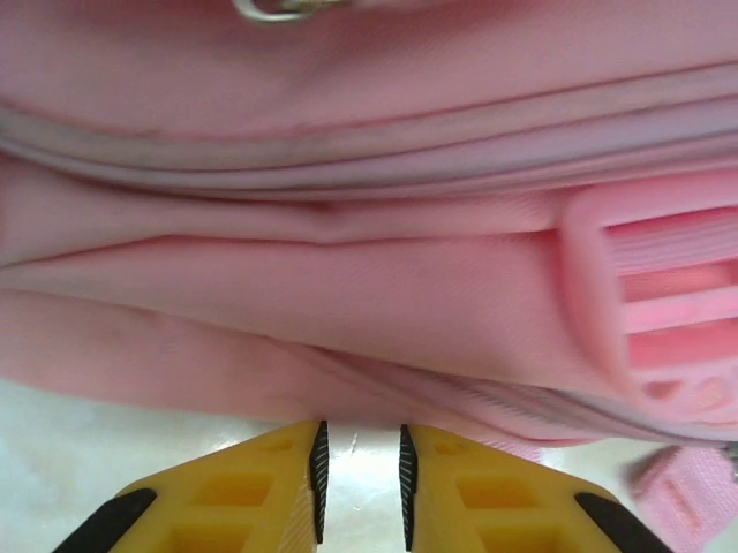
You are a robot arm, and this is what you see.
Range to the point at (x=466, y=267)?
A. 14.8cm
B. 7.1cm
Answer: B
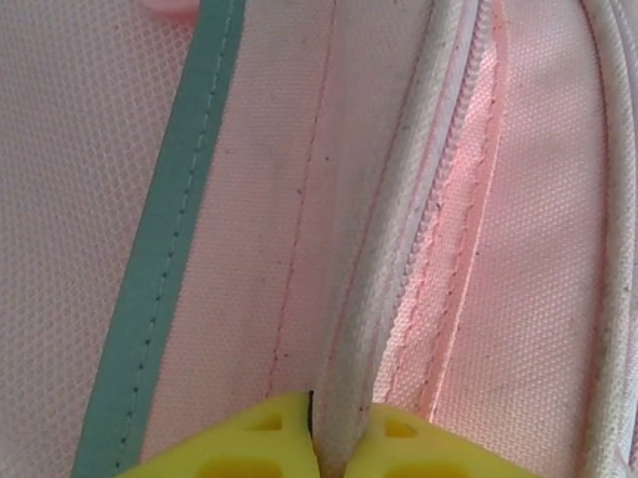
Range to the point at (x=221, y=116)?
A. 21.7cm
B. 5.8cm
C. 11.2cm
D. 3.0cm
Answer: C
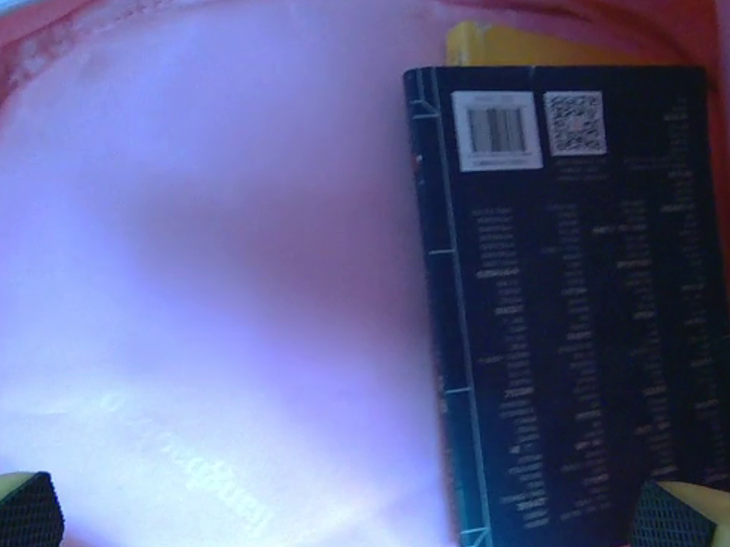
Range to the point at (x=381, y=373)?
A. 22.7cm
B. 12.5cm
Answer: A
